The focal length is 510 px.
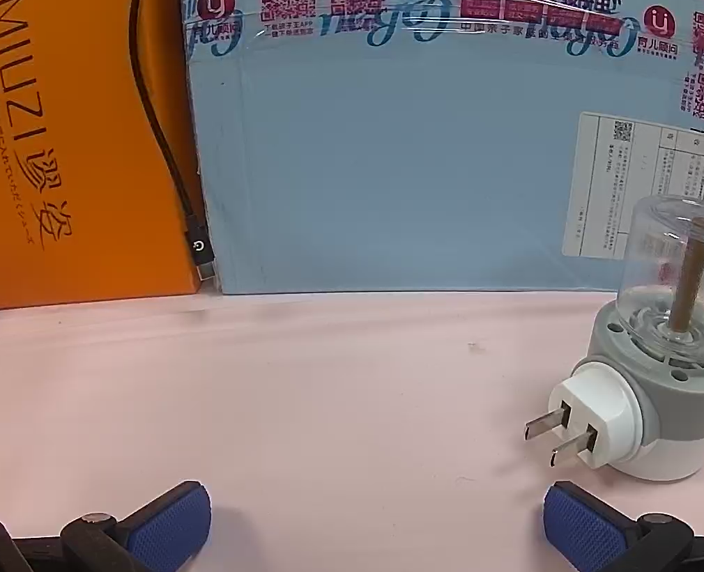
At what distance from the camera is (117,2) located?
0.653 ft

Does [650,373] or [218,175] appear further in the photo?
[218,175]

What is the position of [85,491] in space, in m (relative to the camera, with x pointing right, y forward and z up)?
(-0.097, 0.158, -0.070)

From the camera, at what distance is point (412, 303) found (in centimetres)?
25.5

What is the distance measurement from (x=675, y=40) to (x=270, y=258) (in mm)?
233

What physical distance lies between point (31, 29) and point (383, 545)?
0.901 feet

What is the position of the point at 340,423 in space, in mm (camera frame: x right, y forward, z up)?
(-4, 184, -49)

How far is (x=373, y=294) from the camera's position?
265 millimetres

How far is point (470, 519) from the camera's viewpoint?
5.60 inches

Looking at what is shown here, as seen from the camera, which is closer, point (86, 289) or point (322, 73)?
point (322, 73)

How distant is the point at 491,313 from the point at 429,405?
73mm

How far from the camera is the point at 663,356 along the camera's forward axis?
13.6cm

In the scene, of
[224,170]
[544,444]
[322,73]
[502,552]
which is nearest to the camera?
[502,552]

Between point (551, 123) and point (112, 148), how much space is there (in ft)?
0.693

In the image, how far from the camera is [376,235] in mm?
254

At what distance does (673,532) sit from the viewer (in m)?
0.073

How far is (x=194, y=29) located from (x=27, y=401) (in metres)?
0.186

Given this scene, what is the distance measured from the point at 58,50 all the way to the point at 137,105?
5.4 cm

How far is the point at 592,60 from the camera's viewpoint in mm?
208

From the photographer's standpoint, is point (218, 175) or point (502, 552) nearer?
point (502, 552)

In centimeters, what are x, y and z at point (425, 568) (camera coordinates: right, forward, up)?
(2.0, 12.8, -7.8)

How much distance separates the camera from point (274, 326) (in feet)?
0.801

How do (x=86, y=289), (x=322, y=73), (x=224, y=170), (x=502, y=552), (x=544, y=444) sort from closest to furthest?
1. (x=502, y=552)
2. (x=544, y=444)
3. (x=322, y=73)
4. (x=224, y=170)
5. (x=86, y=289)
